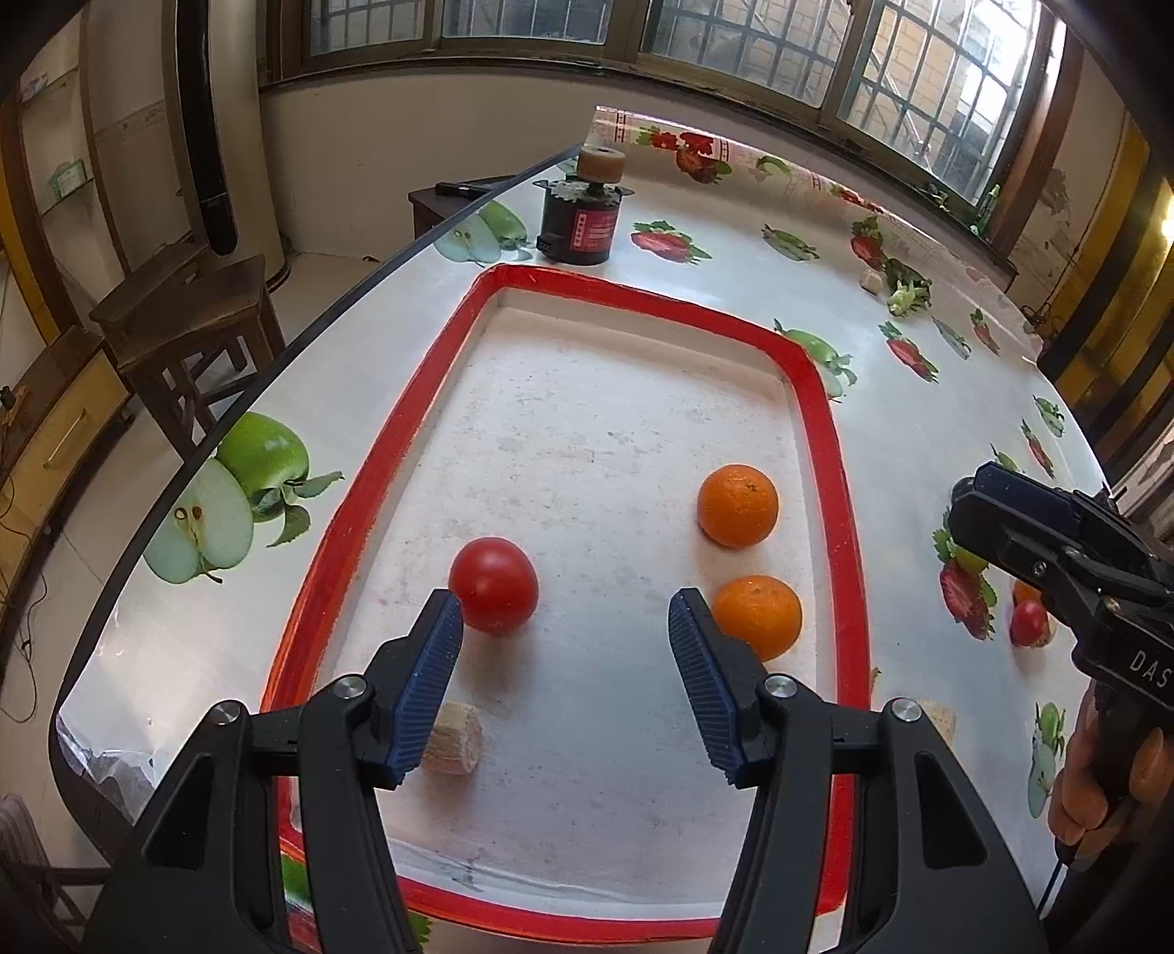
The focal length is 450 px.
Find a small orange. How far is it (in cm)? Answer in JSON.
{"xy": [735, 498], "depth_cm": 17.3}
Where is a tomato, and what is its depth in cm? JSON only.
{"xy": [491, 577], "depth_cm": 14.3}
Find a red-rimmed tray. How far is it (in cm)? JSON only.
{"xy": [348, 551], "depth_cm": 15.0}
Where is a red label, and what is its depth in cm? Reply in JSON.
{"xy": [593, 230], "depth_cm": 29.6}
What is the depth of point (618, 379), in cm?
24.3
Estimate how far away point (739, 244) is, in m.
0.400
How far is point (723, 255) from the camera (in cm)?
37.3
